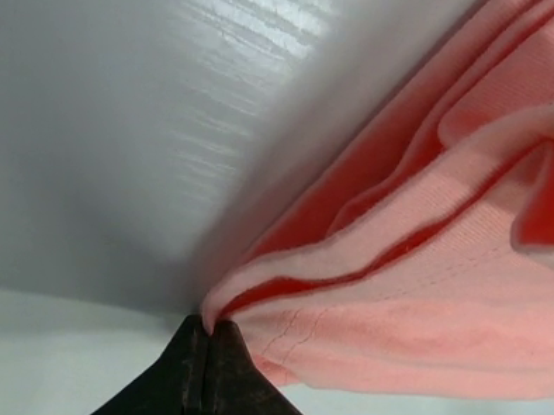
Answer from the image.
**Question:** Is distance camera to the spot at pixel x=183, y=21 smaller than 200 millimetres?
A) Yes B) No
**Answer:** A

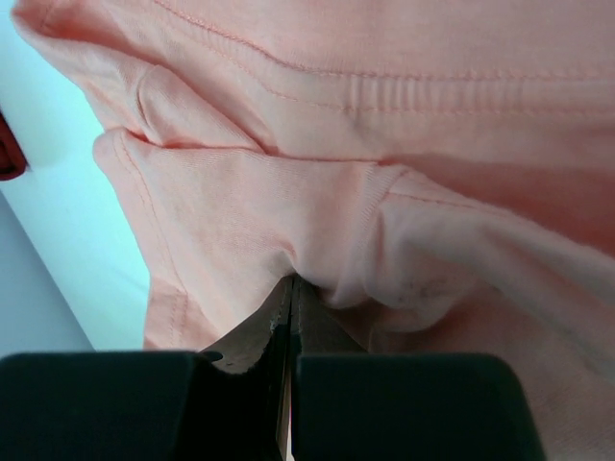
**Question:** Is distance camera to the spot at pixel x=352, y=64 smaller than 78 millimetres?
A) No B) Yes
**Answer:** A

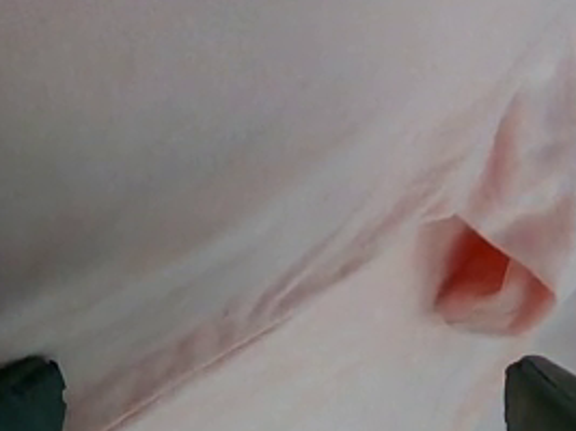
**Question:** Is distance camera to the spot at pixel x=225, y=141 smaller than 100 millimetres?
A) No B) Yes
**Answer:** A

